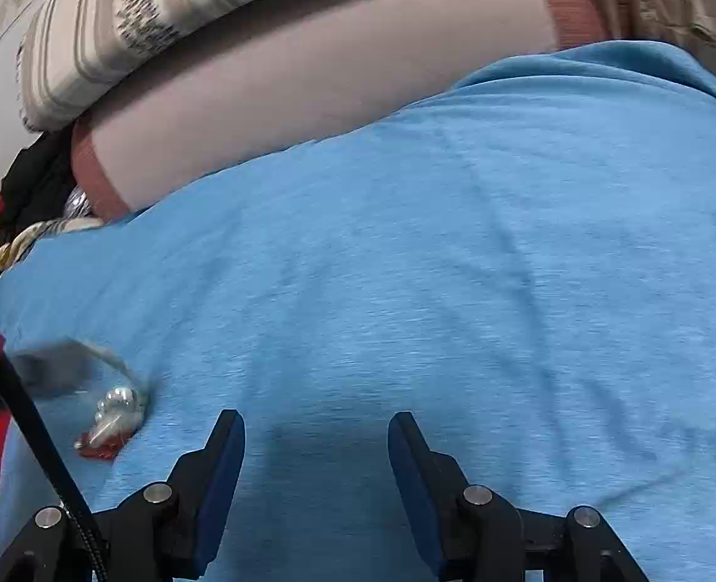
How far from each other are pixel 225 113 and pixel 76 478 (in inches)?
16.10

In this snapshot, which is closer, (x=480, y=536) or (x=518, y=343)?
(x=480, y=536)

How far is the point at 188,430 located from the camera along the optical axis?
0.579ft

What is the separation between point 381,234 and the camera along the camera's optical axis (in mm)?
237

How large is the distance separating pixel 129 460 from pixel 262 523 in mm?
94

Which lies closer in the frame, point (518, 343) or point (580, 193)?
point (518, 343)

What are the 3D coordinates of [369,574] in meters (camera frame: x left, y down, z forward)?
(-0.007, 0.106, 0.115)

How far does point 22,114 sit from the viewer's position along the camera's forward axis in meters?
0.343

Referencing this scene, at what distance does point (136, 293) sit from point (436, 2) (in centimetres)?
43.7

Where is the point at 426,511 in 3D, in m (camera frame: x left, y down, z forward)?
(-0.017, 0.050, 0.077)

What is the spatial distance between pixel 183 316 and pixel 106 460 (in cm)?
11.3

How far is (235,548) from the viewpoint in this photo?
133 mm

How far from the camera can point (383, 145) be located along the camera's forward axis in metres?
0.321

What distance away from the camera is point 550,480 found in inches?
4.62

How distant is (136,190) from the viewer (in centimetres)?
45.5

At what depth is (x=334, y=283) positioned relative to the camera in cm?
22.0

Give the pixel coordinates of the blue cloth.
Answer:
[446,265]
